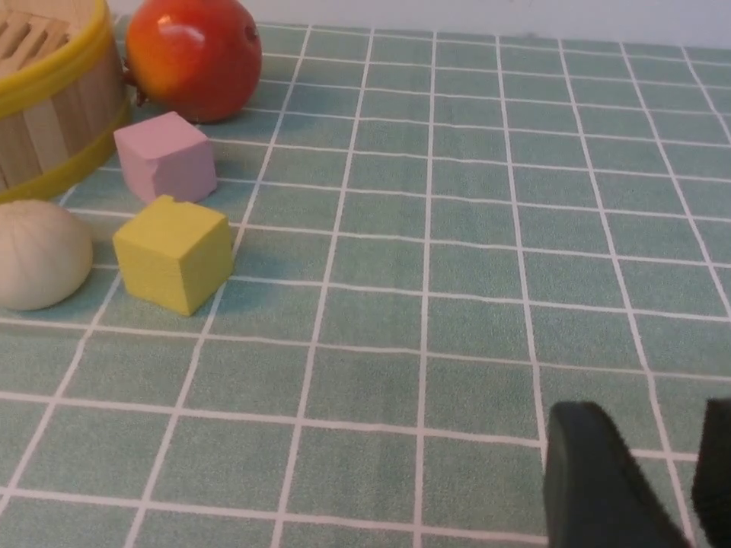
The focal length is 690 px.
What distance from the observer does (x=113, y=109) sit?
0.40 m

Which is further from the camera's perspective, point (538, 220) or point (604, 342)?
point (538, 220)

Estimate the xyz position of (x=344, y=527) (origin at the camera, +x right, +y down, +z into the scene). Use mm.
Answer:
(-7, 88, 239)

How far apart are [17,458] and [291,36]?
37.4 centimetres

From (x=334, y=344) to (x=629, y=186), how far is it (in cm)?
20.9

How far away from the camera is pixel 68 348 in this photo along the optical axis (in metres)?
0.29

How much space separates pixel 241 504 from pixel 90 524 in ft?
0.17

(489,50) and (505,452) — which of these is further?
(489,50)

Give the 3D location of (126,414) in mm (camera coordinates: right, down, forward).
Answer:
(-93, 55, 271)

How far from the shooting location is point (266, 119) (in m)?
0.44

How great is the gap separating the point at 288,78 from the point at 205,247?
21.7 cm

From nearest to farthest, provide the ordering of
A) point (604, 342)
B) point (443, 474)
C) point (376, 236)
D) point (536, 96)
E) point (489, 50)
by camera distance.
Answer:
1. point (443, 474)
2. point (604, 342)
3. point (376, 236)
4. point (536, 96)
5. point (489, 50)

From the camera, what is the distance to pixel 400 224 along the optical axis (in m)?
0.37

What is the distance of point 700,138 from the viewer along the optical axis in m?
0.44

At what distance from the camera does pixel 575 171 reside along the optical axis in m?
0.41

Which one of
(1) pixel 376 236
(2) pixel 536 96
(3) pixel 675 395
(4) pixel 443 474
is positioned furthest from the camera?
(2) pixel 536 96

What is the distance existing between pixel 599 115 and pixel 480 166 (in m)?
0.11

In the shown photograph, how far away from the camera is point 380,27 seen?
0.54 m

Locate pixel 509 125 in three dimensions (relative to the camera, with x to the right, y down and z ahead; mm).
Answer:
(93, -96, 446)

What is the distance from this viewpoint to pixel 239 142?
1.374 ft

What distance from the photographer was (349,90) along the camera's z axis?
47.1 cm

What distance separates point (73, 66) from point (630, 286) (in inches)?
11.78

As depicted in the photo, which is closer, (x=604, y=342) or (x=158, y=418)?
(x=158, y=418)
